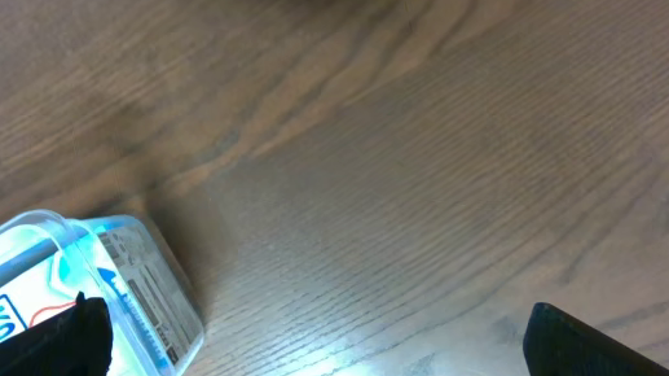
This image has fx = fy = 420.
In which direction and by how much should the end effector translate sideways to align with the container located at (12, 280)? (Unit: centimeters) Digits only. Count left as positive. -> 20.7
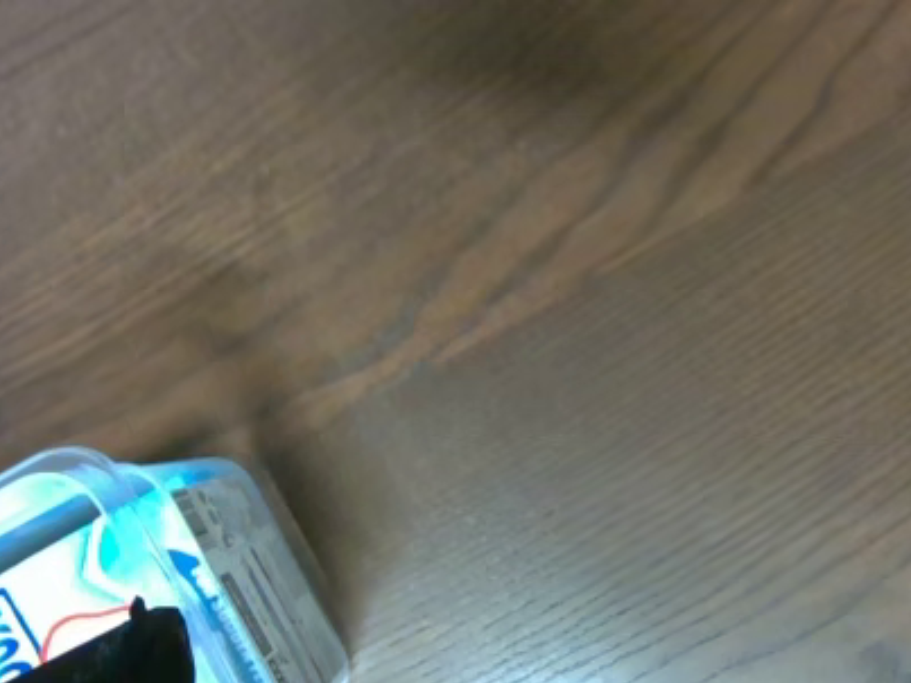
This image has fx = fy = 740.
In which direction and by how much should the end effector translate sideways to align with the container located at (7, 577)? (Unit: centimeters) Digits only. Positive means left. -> 21.0
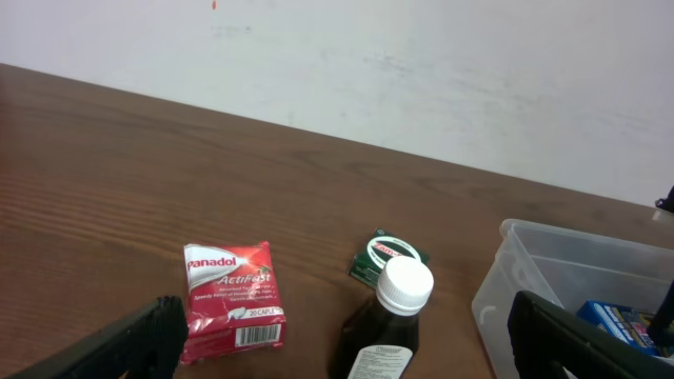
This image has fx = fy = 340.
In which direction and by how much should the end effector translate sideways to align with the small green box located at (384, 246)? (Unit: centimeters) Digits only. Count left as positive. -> -4.6
